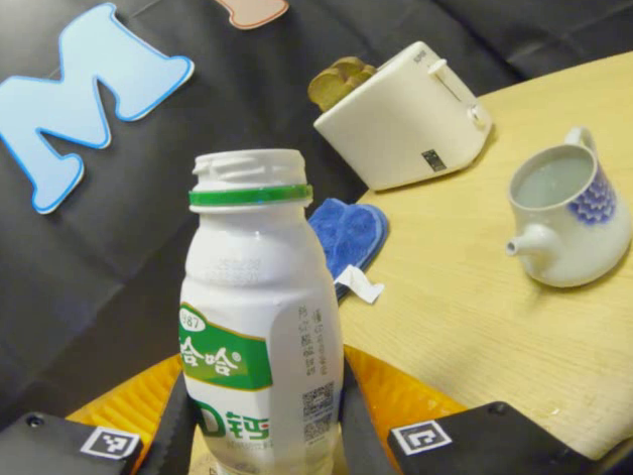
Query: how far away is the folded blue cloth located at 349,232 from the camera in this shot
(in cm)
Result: 39.2 cm.
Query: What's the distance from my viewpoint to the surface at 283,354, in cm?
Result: 8.9 cm.
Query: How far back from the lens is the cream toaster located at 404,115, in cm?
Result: 34.9 cm.
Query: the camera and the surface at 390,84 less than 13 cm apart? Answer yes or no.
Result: No.
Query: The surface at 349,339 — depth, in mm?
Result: 284 mm.
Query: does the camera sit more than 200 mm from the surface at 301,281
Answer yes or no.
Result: No.
